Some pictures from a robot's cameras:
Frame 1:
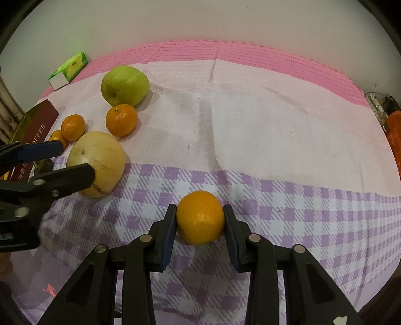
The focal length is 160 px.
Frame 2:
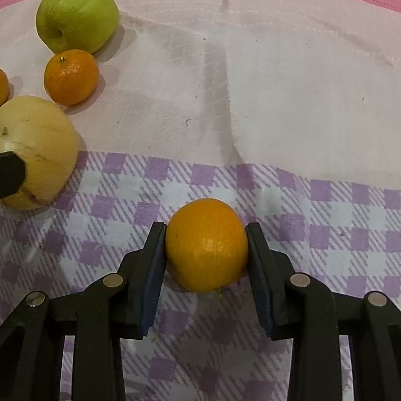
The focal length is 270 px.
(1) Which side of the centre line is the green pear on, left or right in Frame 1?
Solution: left
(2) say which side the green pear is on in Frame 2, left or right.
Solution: left
